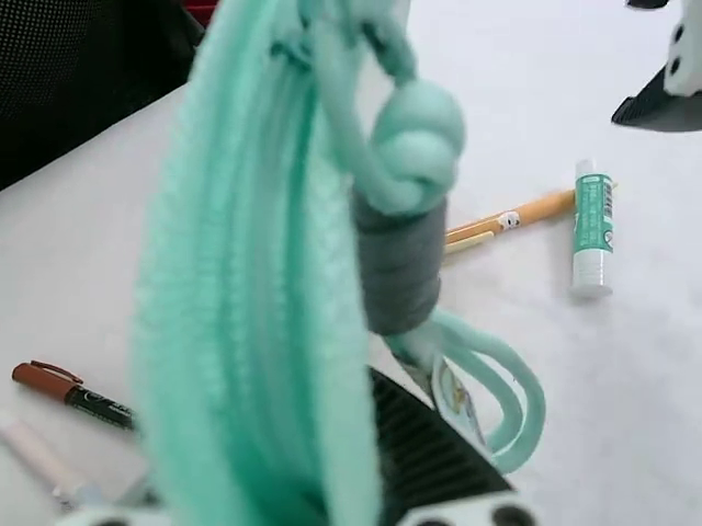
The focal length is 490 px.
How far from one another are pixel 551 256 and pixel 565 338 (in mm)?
50

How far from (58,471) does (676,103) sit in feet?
1.149

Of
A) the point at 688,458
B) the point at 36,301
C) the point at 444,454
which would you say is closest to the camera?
the point at 444,454

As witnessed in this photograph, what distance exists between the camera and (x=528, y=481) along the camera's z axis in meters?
0.241

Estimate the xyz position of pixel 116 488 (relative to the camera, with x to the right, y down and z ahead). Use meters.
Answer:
(-0.128, 0.121, 0.271)

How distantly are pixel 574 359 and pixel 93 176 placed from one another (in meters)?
0.368

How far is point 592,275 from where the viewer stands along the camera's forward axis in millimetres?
273

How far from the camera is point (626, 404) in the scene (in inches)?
9.85

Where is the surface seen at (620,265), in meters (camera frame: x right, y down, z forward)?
(0.153, 0.000, 0.284)

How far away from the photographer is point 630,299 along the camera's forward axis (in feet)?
0.900

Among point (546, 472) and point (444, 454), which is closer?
point (444, 454)

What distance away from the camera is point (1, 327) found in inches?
13.41

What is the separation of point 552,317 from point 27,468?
31.5cm

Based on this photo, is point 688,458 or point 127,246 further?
point 127,246

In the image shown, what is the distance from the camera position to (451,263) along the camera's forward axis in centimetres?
30.5

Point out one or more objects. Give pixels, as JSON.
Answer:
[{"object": "mint green pouch", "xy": [251, 285]}, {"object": "zipper cord", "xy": [484, 372]}]

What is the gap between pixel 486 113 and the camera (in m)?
0.354

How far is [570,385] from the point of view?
26.0 centimetres
